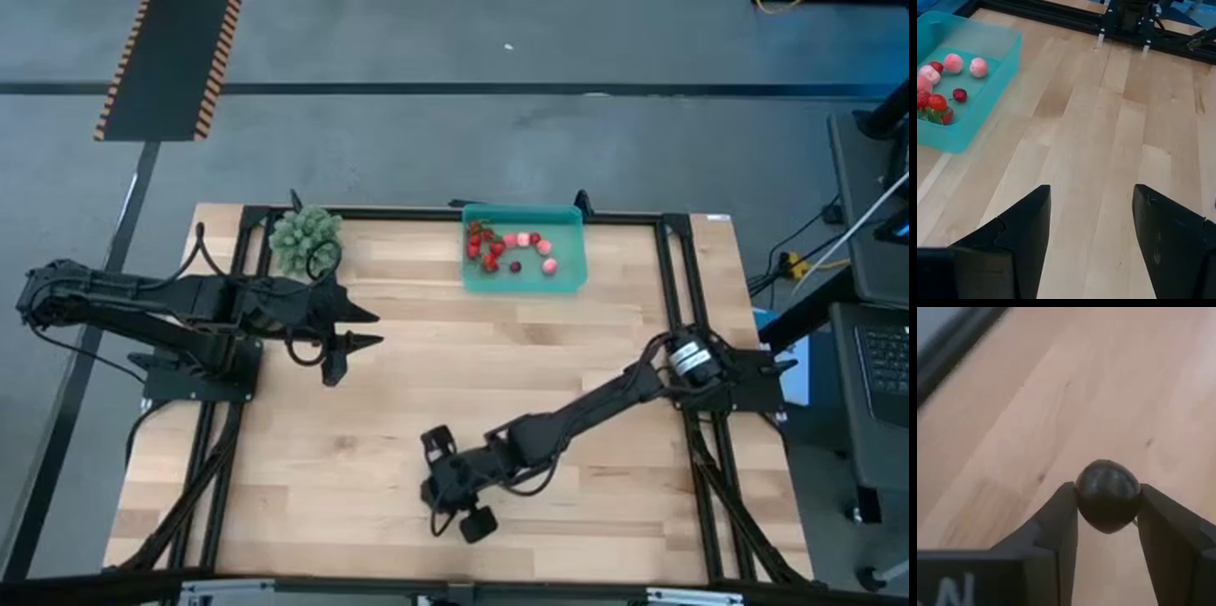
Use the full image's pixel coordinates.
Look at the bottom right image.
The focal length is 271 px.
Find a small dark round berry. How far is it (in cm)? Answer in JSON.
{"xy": [1108, 494], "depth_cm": 9.1}
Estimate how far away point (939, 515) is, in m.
0.147
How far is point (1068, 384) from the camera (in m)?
0.187
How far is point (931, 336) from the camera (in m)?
0.180
